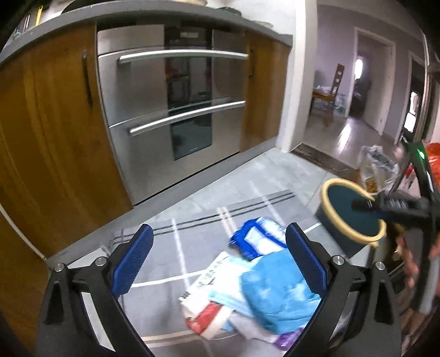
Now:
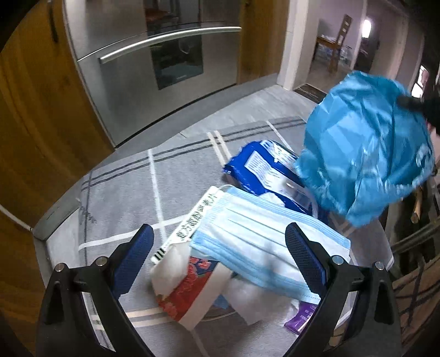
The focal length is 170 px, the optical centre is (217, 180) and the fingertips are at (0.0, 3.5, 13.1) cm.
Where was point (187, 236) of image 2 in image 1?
[205, 284]
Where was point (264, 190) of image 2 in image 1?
[257, 254]
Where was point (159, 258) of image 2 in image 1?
[184, 297]
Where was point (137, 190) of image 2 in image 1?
[164, 250]
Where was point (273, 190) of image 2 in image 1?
[264, 254]
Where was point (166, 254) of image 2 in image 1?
[190, 295]
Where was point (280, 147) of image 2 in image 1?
[271, 222]
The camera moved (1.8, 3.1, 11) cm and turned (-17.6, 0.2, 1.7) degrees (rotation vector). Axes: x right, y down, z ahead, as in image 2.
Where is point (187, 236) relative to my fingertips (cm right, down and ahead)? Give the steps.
Same point in image 1: (205, 284)
Lens distortion: large, but it has little effect on this depth
Corrected for the turn = (205, 284) rotated by (17.6, -0.2, -1.7) degrees = (208, 222)
Parallax in x = 208 - 187 = 21 px
Pixels from centre = 208 - 217 = -9 px
Depth = (focal length × move right - pixels from centre × move ahead) / parallax = (170 × 1.8 - (-9) × 11) / 21 = (306 - (-99)) / 21 = 405 / 21 = 19.3 cm
Right of the camera ≈ -3.6 cm
Down from the camera ≈ 6.7 cm
Offset = (right, down, depth) - fingertips = (-3.6, 6.7, 19.3) - (0.0, 3.5, 13.1) = (-3.6, 3.2, 6.2) cm
Would the fingertips close on that exact spot? no
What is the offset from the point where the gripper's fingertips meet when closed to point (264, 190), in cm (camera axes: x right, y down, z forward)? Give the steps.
Same point in image 1: (257, 254)
Lens distortion: small
Corrected for the turn = (257, 254) rotated by (17.6, -0.2, -1.7) degrees = (255, 197)
Parallax in x = 255 - 264 = -9 px, too small to triangulate
Depth ≈ 22.4 cm
Right of the camera = (x - centre x) × depth / focal length = (264 - 217) × 22.4 / 170 = 6.2 cm
Down from the camera = (y - centre y) × depth / focal length = (190 - 180) × 22.4 / 170 = 1.3 cm
Offset = (right, down, depth) - fingertips = (6.2, 1.3, 22.4) - (0.0, 3.5, 13.1) = (6.2, -2.2, 9.3) cm
Would the fingertips close on that exact spot? no
